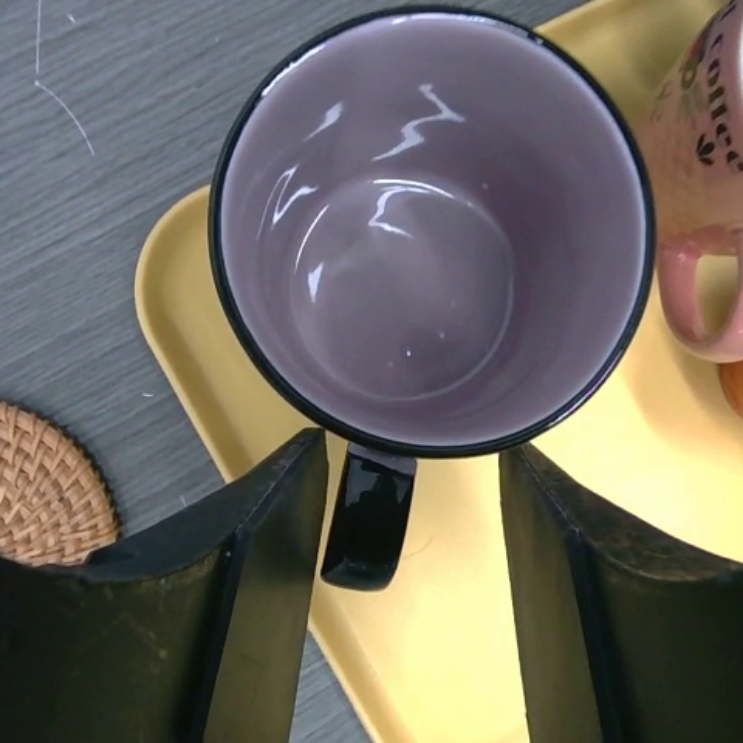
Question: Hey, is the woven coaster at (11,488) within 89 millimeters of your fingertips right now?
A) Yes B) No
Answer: B

